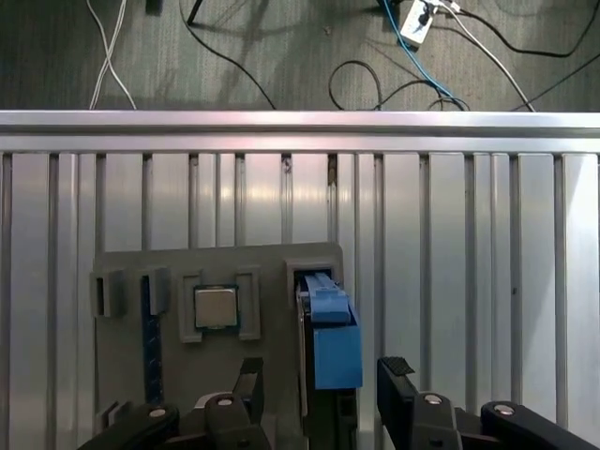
In the actual world, the grey fixture seen at [273, 282] is how far from the disk seen at [333, 348]?
a) 29.8 cm
b) 15.2 cm
c) 7.8 cm
b) 15.2 cm

In the actual world, point [20, 193] is how far from point [562, 266]?
a) 24.4 cm
b) 47.8 cm
b) 47.8 cm

In the actual world, point [562, 150] is how far from point [301, 244]?
a) 24.5 cm
b) 13.4 cm
c) 44.5 cm
d) 7.4 cm
a) 24.5 cm

In the actual world, point [251, 25] is how far from point [478, 85]?
a) 20.1 cm
b) 10.4 cm
c) 38.9 cm
d) 75.3 cm
d) 75.3 cm

